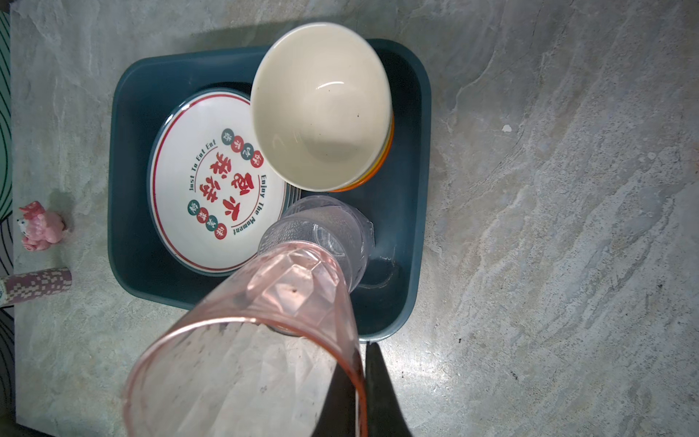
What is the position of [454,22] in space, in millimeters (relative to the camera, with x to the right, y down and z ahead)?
(101, -192, 261)

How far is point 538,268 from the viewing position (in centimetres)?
24.6

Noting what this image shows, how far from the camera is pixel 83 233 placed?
39.6 cm

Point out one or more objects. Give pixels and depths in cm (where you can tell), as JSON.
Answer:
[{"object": "glossy round plate", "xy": [211, 188], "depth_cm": 30.2}, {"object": "translucent pinkish glass", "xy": [246, 339]}, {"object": "smooth cream bowl", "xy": [321, 113], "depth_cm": 23.8}]

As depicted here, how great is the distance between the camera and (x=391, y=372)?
0.28 m

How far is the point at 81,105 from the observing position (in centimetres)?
39.2

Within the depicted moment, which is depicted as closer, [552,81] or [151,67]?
[552,81]

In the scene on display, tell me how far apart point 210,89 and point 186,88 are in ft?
0.15

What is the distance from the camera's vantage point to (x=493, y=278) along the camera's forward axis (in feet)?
0.84

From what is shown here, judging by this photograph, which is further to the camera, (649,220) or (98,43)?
(98,43)

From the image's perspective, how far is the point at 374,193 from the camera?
0.915 feet

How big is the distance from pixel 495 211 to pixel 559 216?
0.188ft

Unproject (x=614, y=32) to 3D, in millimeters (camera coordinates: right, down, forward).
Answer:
(237, -160, 228)

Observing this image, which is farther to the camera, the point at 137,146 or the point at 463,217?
the point at 137,146

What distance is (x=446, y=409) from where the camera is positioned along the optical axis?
269mm

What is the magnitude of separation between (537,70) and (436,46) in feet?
0.33

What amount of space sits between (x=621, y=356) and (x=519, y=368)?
89 mm

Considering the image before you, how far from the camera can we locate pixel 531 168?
0.807 feet
